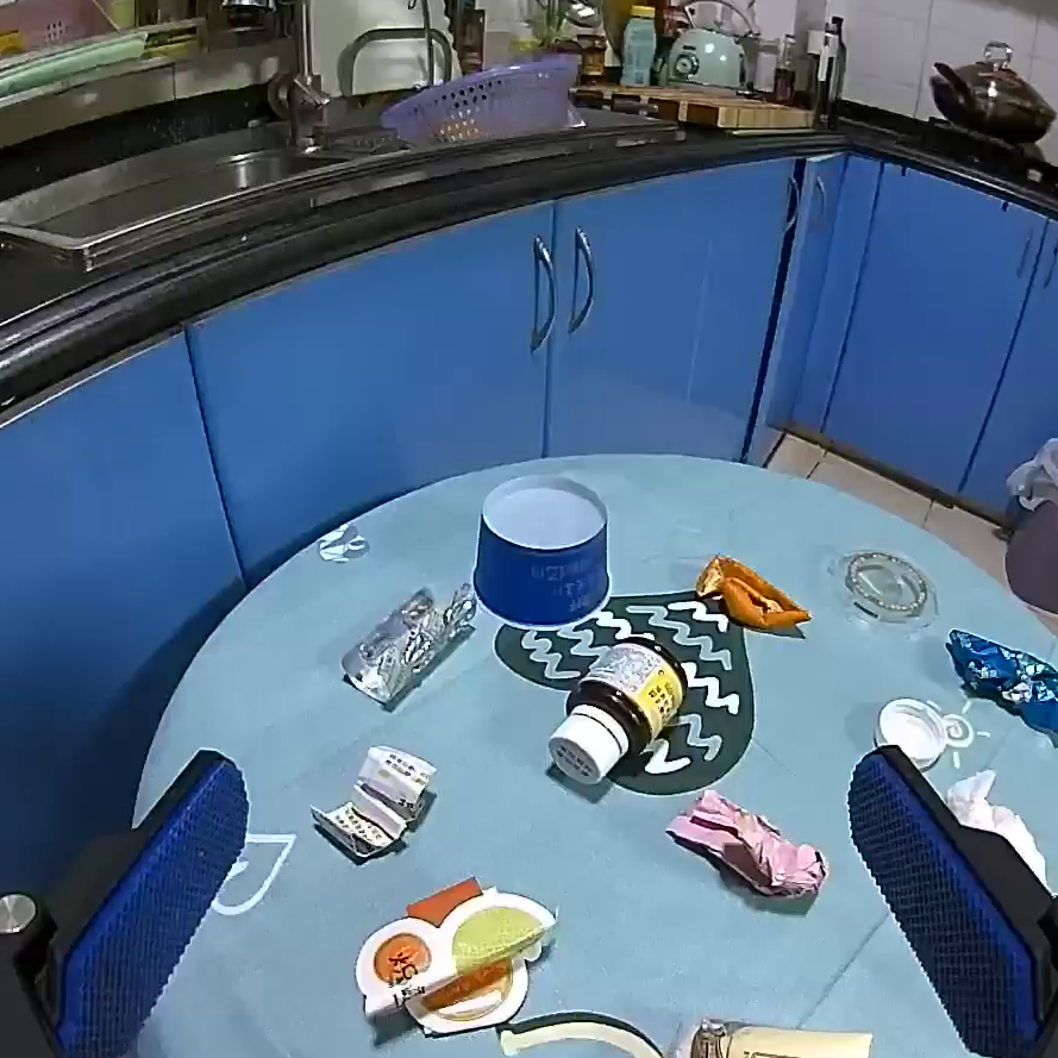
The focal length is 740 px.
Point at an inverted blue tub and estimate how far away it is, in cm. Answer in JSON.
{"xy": [544, 549], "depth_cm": 38.6}
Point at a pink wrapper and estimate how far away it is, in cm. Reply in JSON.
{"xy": [749, 850], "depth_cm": 27.8}
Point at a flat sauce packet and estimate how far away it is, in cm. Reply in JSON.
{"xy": [457, 957], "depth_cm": 23.4}
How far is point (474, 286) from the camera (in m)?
0.571
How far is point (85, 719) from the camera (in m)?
0.406
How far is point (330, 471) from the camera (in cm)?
52.7
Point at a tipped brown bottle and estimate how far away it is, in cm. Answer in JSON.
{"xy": [624, 707], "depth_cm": 32.2}
